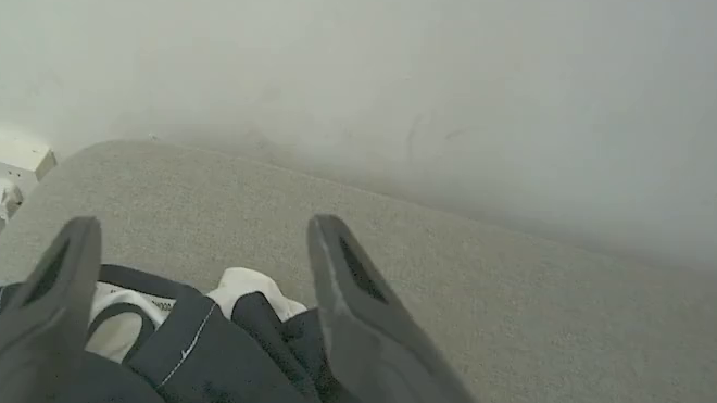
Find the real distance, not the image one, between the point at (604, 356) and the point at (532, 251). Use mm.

90

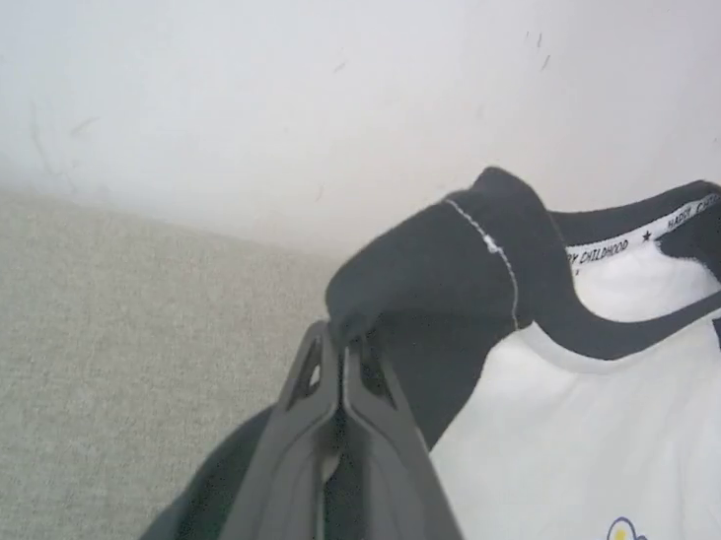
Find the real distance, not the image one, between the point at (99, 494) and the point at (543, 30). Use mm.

465

